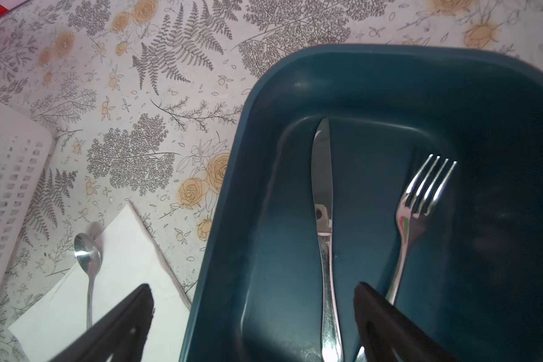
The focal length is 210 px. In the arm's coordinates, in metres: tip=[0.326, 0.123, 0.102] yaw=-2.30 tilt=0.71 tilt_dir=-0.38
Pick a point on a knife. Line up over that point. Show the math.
Knife: pixel (323, 203)
Going straight down, the gripper lands at: (281, 261)
Error right in the picture ≈ 0.037 m
Error up in the picture ≈ 0.045 m
Picture right, in the arm's axes = (cos(yaw), sin(yaw)) = (cos(-2.30), sin(-2.30)) = (-0.666, -0.746)
Picture up, in the arm's axes = (-sin(yaw), cos(yaw)) = (0.746, -0.666)
Move = error right × picture right + error up × picture up = 0.037 × (-0.666, -0.746) + 0.045 × (0.746, -0.666) = (0.009, -0.058) m
Target = tip + move = (0.326, 0.123) + (0.009, -0.058) = (0.335, 0.065) m
Length of the move = √(0.009² + (-0.058)²) = 0.059 m
Lined up to begin with (within 0.02 m)? 0.059 ≥ 0.02, so no
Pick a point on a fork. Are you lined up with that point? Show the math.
Fork: pixel (417, 216)
Going straight down, the gripper lands at: (281, 261)
Error right in the picture ≈ 0.104 m
Error up in the picture ≈ 0.035 m
Picture right, in the arm's axes = (cos(yaw), sin(yaw)) = (cos(-2.30), sin(-2.30)) = (-0.666, -0.746)
Picture up, in the arm's axes = (-sin(yaw), cos(yaw)) = (0.746, -0.666)
Move = error right × picture right + error up × picture up = 0.104 × (-0.666, -0.746) + 0.035 × (0.746, -0.666) = (-0.043, -0.101) m
Target = tip + move = (0.326, 0.123) + (-0.043, -0.101) = (0.283, 0.022) m
Length of the move = √((-0.043)² + (-0.101)²) = 0.110 m
Lined up (within 0.02 m)? 0.110 ≥ 0.02, so no
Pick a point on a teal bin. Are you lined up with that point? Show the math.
Teal bin: pixel (376, 63)
Going straight down, the gripper lands at: (281, 261)
Error right in the picture ≈ 0.070 m
Error up in the picture ≈ 0.119 m
Picture right, in the arm's axes = (cos(yaw), sin(yaw)) = (cos(-2.30), sin(-2.30)) = (-0.666, -0.746)
Picture up, in the arm's axes = (-sin(yaw), cos(yaw)) = (0.746, -0.666)
Move = error right × picture right + error up × picture up = 0.070 × (-0.666, -0.746) + 0.119 × (0.746, -0.666) = (0.042, -0.131) m
Target = tip + move = (0.326, 0.123) + (0.042, -0.131) = (0.368, -0.008) m
Length of the move = √(0.042² + (-0.131)²) = 0.138 m
Lined up (within 0.02 m)? 0.138 ≥ 0.02, so no
